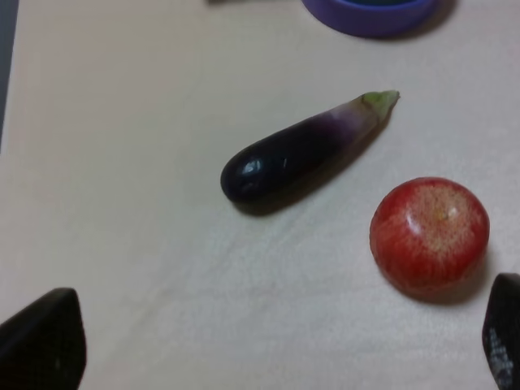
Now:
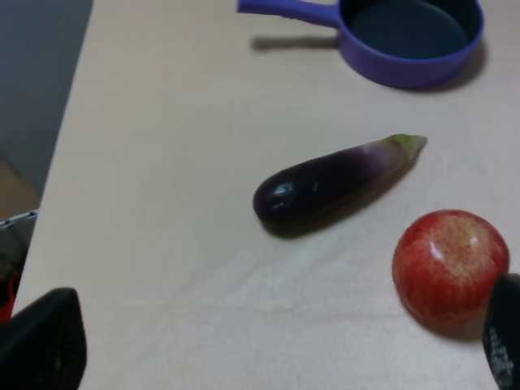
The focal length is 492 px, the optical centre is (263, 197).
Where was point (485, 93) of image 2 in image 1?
[458, 35]
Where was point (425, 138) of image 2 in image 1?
[397, 93]
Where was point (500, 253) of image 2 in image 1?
[479, 222]
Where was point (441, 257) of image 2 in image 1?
[419, 233]
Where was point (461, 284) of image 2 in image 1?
[440, 259]
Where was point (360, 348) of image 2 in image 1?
[342, 322]
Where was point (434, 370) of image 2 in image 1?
[416, 338]
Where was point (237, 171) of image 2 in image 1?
[201, 146]
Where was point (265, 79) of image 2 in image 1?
[221, 37]
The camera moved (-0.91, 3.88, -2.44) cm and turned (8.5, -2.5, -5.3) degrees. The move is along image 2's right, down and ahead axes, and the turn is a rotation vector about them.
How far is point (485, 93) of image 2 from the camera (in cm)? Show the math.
In image 1: (458, 35)
Lens distortion: small
Corrected for the turn = (458, 35) rotated by (-8.5, 2.5, 5.3) degrees = (487, 129)
Disparity in y = 129 - 93 = 36 px
Pixels from centre = 129 - 197 = -68 px
Depth = (focal length * move down - pixels from centre * move ahead) / disparity = (492 * 3.88 - (-68) * (-2.44)) / 36 = (1908.96 - 165.92) / 36 = 1743.04 / 36 = 48.4 cm
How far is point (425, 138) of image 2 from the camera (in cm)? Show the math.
In image 1: (397, 93)
Lens distortion: small
Corrected for the turn = (397, 93) rotated by (-8.5, 2.5, 5.3) degrees = (423, 180)
Disparity in y = 180 - 138 = 42 px
Pixels from centre = 180 - 197 = -17 px
Depth = (focal length * move down - pixels from centre * move ahead) / disparity = (492 * 3.88 - (-17) * (-2.44)) / 42 = (1908.96 - 41.48) / 42 = 1867.48 / 42 = 44.5 cm
